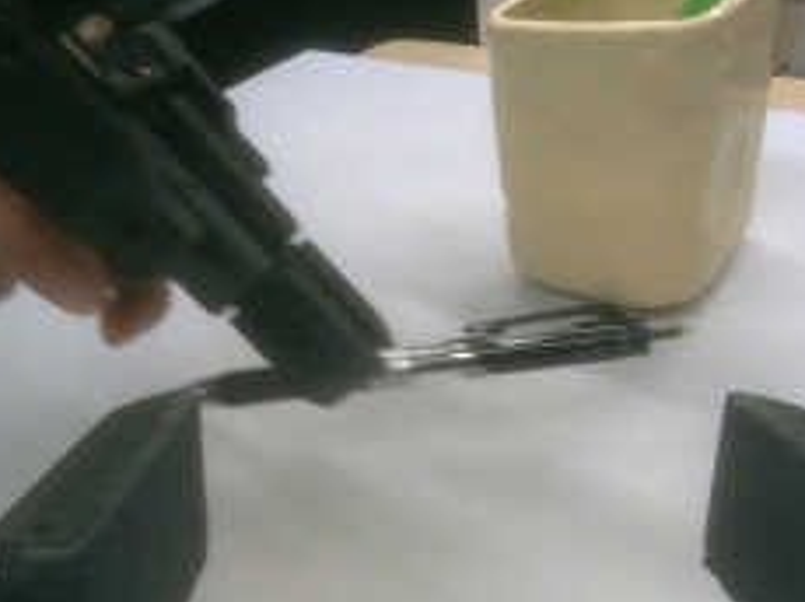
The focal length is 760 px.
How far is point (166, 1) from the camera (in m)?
0.163
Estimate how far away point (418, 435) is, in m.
0.273
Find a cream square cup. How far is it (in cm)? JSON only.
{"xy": [628, 82], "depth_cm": 23.9}
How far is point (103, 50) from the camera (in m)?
0.171
